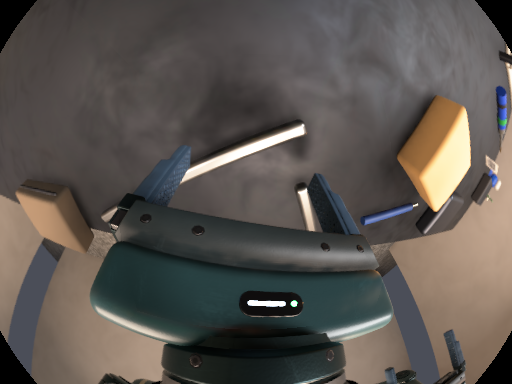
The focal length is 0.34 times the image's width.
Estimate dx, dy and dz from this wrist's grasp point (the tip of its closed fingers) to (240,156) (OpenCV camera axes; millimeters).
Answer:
(-12, -12, 8)

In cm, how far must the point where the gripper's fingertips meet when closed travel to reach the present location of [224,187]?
5.9

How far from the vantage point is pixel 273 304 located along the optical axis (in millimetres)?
42

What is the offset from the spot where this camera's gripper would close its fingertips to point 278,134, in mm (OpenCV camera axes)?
(23, -31, -2)

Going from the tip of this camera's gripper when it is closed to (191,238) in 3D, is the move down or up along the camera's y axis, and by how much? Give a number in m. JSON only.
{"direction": "down", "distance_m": 0.036}

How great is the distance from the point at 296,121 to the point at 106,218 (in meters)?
0.278

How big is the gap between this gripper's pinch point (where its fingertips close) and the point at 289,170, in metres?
0.057

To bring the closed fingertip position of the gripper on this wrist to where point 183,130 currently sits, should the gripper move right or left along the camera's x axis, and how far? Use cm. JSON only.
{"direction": "left", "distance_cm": 6.7}

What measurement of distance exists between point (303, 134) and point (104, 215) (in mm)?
279

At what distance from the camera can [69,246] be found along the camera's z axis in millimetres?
185

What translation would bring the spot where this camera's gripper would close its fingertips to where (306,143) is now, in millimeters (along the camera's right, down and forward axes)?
(55, -30, 22)

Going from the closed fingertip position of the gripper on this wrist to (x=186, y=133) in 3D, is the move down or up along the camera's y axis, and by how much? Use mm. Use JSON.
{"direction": "up", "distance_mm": 36}

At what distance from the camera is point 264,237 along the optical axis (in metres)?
0.064

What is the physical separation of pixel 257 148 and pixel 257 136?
11 millimetres

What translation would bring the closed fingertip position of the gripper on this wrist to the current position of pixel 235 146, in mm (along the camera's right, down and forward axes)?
(-16, -21, 3)

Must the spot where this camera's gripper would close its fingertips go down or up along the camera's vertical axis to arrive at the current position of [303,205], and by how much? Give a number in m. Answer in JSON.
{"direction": "down", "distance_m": 0.037}

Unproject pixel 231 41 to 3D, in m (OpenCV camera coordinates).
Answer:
(-0.020, -0.124, 0.106)

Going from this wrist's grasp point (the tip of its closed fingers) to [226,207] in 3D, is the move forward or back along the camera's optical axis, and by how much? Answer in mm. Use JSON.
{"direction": "forward", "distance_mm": 66}

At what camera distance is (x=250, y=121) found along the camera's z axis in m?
0.154

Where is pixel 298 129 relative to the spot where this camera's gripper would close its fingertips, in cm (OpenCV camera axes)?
(4.1, -3.5, -0.4)
